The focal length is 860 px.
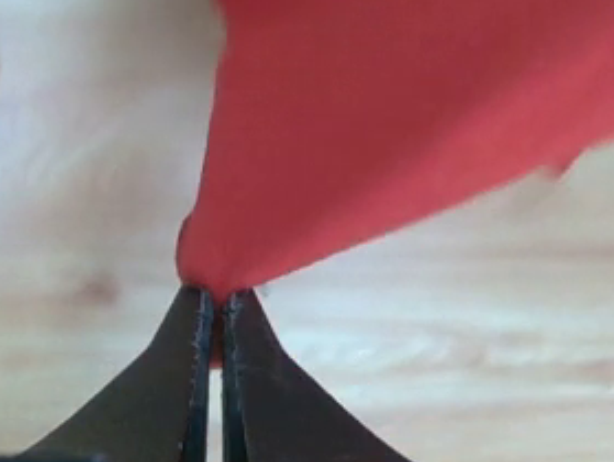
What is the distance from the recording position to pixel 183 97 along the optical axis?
1.135 feet

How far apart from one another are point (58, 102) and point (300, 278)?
13.2 centimetres

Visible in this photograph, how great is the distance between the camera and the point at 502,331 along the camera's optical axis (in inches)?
16.86

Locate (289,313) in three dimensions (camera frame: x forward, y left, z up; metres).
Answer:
(0.393, 0.009, -0.037)

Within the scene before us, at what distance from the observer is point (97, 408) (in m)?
0.089

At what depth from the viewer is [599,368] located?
452 mm

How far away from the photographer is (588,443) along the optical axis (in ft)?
1.534

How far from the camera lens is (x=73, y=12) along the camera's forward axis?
0.322 meters

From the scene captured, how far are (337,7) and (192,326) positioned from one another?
0.147m

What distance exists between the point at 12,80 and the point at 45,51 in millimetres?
17

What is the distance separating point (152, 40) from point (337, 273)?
0.134 m

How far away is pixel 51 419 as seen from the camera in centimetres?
37.8

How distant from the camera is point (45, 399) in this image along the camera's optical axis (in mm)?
374

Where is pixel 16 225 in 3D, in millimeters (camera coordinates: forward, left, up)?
(344, 120, 2)

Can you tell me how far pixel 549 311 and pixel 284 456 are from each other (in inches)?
14.70

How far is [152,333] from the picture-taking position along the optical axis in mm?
378

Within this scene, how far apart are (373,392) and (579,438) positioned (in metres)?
0.122

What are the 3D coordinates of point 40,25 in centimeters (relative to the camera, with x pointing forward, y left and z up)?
(32.0, 10.3, 8.0)
